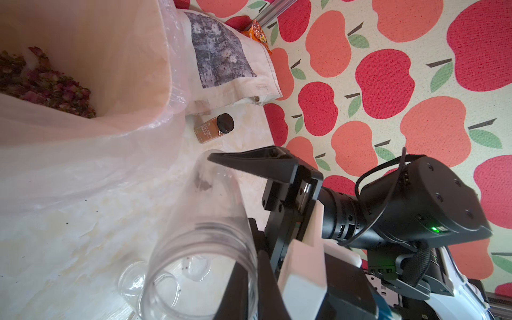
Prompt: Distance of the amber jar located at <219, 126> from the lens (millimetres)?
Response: 408 millimetres

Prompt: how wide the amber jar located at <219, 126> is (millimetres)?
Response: 42 millimetres

